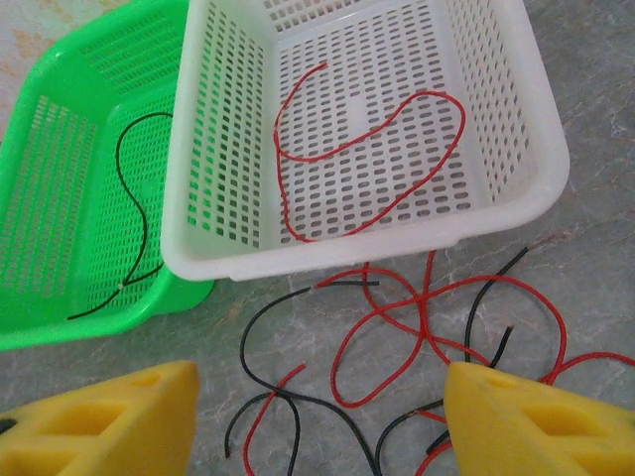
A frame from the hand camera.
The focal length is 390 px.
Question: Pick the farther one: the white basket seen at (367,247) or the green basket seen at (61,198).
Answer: The green basket

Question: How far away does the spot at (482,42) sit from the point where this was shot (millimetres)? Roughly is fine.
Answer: Approximately 282 millimetres

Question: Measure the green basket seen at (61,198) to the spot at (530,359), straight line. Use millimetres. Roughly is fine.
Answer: Approximately 511 millimetres

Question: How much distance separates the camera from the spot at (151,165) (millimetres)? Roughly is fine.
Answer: Approximately 470 millimetres

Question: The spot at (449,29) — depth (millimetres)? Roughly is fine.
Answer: Approximately 360 millimetres

